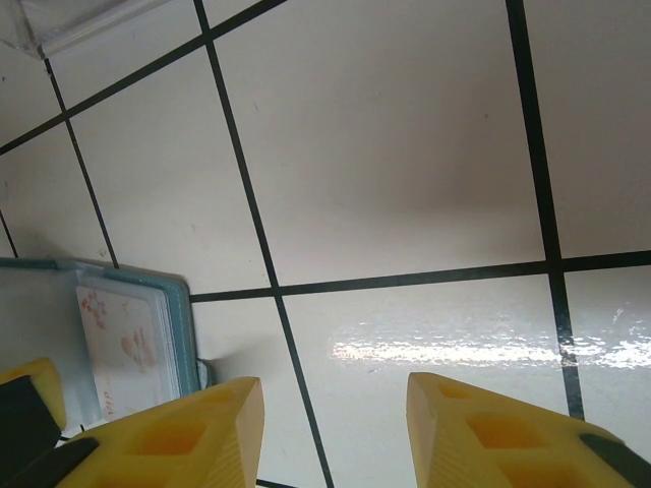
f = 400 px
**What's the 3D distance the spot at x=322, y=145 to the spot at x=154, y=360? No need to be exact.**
143 millimeters

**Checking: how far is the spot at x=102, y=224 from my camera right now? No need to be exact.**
207 millimeters

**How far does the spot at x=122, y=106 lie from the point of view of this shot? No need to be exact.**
177 millimeters

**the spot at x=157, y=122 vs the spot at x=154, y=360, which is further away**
The spot at x=154, y=360

